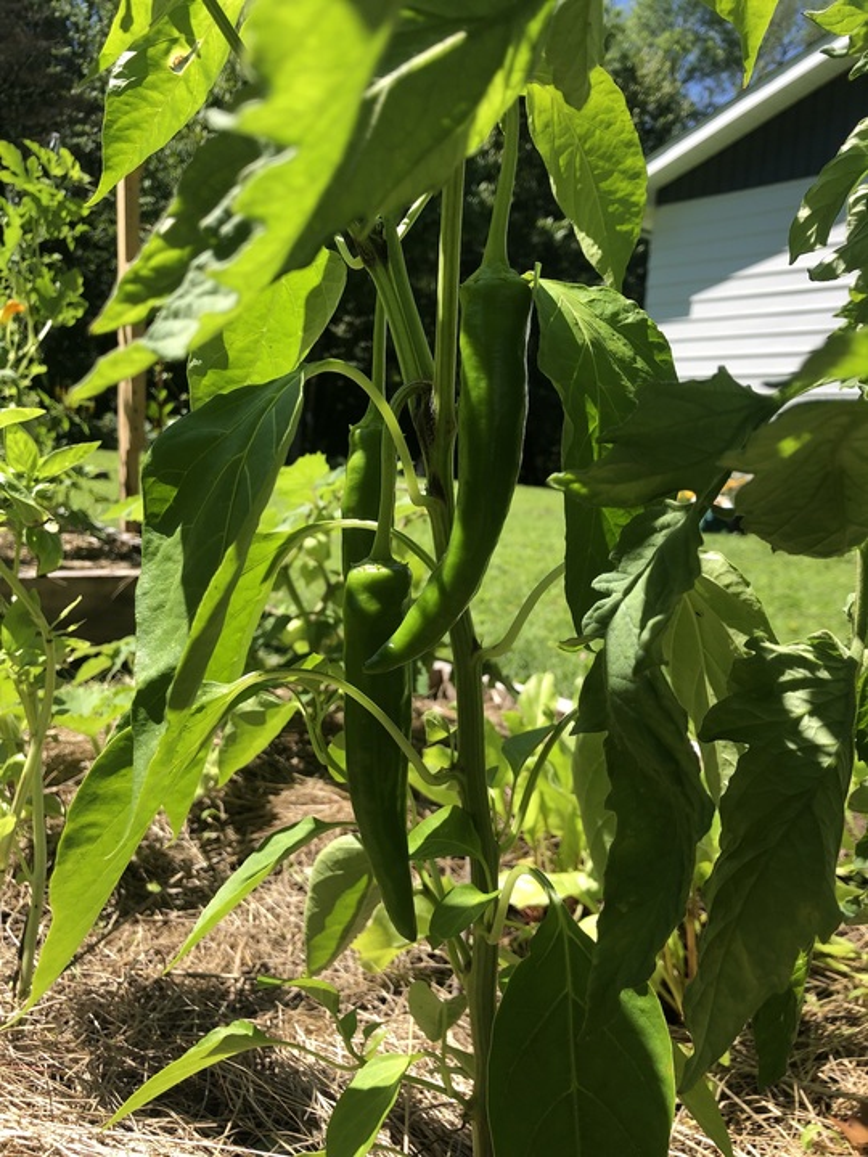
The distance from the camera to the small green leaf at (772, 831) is 49.6cm.
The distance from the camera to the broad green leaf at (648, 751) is 47.6cm.
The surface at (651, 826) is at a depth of 48.3cm.
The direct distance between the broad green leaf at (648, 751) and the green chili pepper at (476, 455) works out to 11.3cm.
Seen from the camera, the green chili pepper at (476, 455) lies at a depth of 51.7cm.
